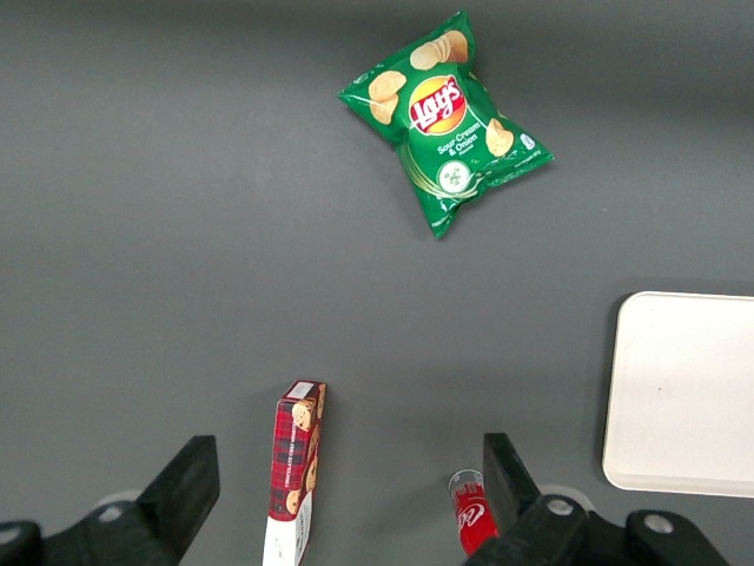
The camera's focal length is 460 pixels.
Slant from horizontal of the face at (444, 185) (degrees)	20
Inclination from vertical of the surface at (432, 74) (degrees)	70
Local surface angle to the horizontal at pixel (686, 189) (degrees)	0
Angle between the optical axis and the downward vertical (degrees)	5
